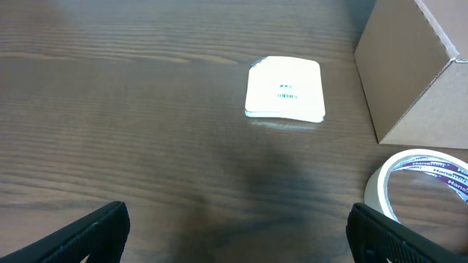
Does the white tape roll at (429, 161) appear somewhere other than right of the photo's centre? no
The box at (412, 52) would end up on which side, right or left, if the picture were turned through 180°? left
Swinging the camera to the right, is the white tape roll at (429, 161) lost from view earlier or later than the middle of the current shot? later
